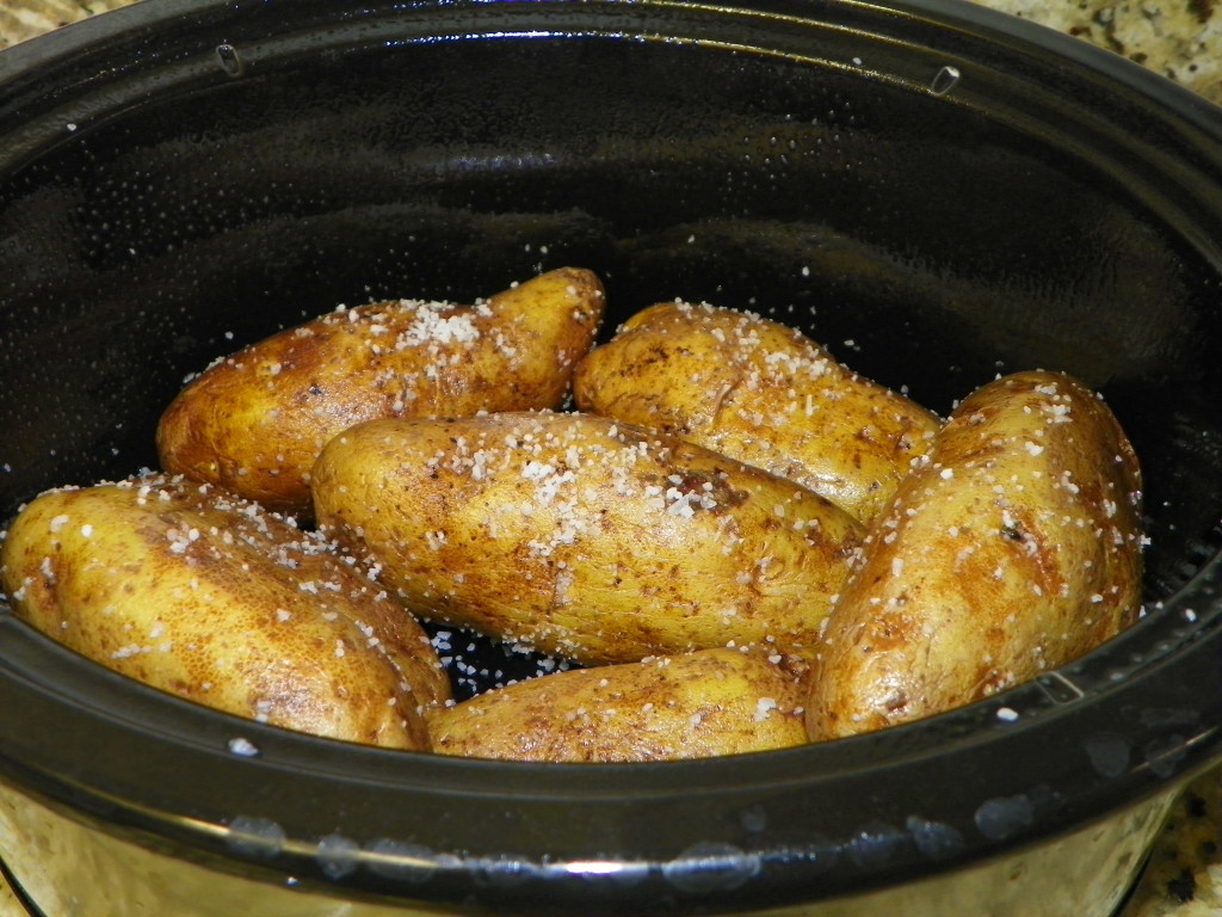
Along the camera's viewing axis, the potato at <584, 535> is 435 millimeters out.
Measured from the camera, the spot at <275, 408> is 476 millimeters away.
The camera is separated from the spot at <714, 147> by 509 millimeters.
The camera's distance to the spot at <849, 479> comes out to 467 millimeters.
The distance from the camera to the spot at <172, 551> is 418 millimeters.
